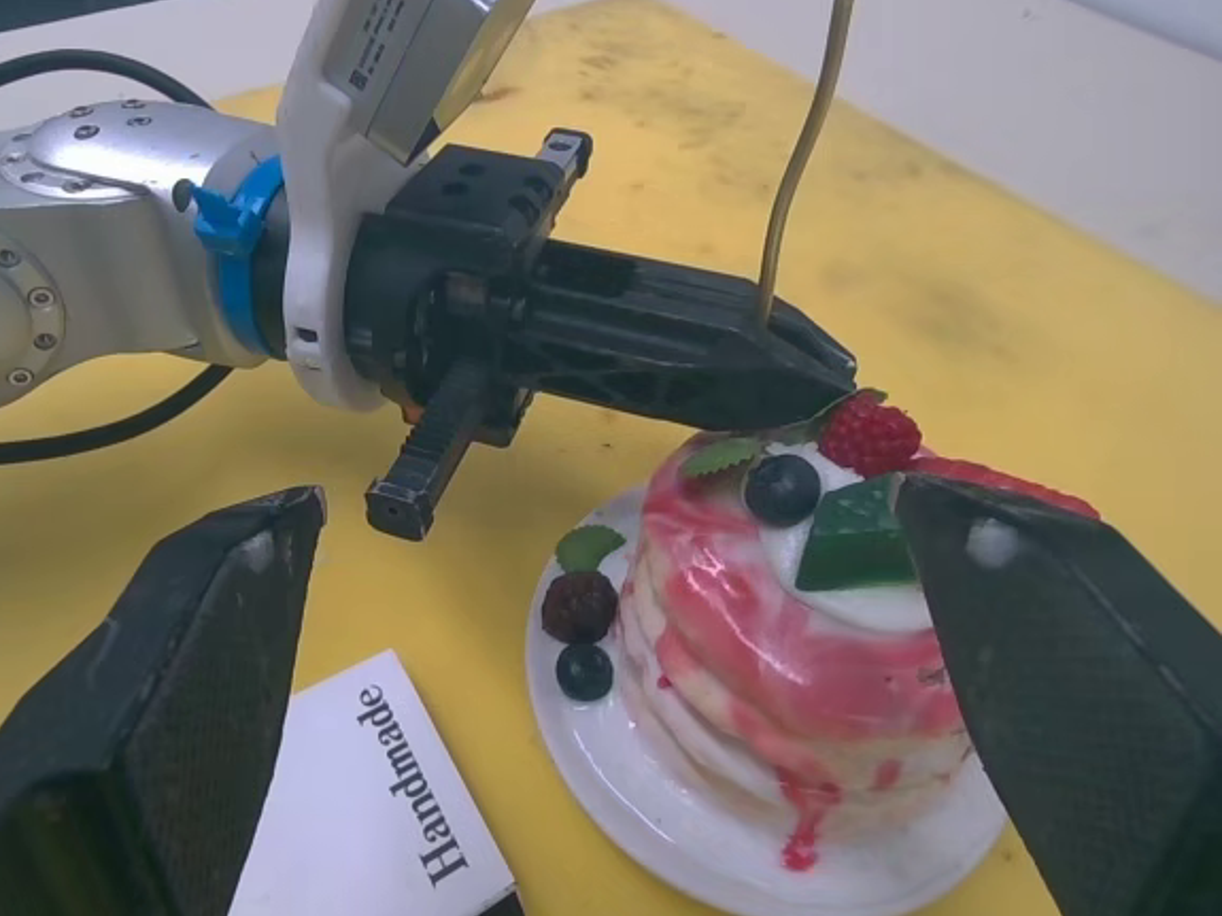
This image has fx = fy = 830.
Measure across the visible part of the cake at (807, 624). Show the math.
Actual size ~ 8.8 cm
Endpoints: (719, 793), (912, 423)
Size in pixels = sqrt((912 - 719)**2 + (793 - 423)**2) = 417 px
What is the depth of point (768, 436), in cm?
17.5
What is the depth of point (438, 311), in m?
0.178
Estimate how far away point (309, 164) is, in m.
0.163
